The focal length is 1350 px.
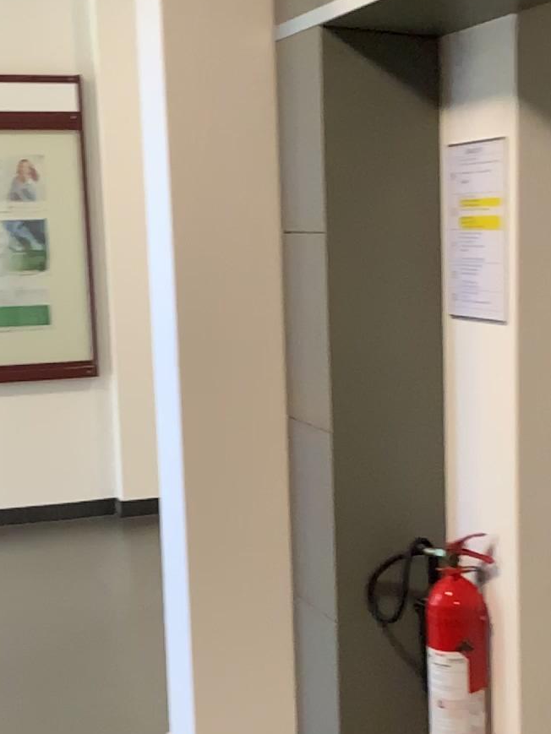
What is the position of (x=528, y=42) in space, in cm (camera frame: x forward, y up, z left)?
(302, 72, -56)

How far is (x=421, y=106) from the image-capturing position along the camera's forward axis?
3.36 meters

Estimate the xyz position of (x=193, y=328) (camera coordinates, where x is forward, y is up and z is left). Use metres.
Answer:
(3.75, 0.11, 0.23)

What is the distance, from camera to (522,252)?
10.0 feet

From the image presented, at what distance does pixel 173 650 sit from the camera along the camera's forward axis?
383cm

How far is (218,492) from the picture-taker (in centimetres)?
376

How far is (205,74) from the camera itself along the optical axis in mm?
3621

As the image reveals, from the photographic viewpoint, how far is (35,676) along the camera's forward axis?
15.8ft

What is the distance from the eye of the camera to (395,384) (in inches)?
135

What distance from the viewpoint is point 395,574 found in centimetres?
349

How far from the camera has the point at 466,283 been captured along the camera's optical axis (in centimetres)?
338
